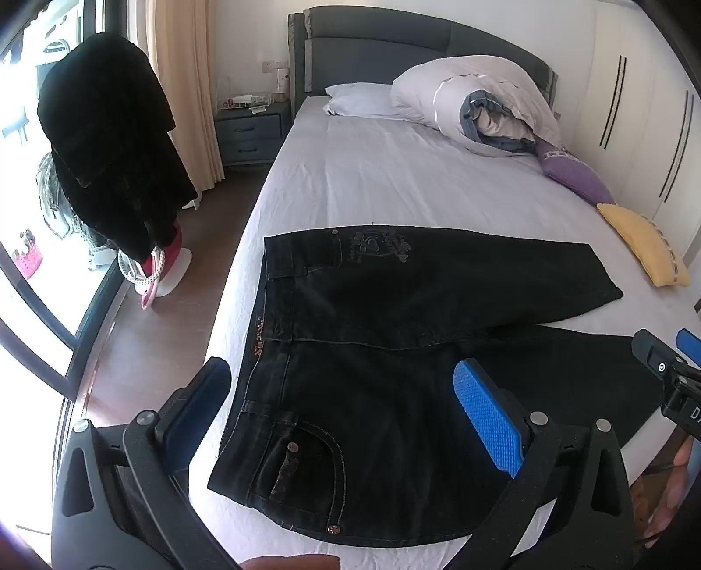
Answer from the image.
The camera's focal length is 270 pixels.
I want to know how far the rolled duvet @ column 477, row 101 is from the camera. Approx. 27.9in
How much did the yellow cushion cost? I can't tell the cushion's price from the photo.
Farther one, the bed @ column 394, row 184 or the white pillow @ column 359, row 99? The white pillow
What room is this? Bedroom
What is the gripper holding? The grippers don't appear to be holding anything.
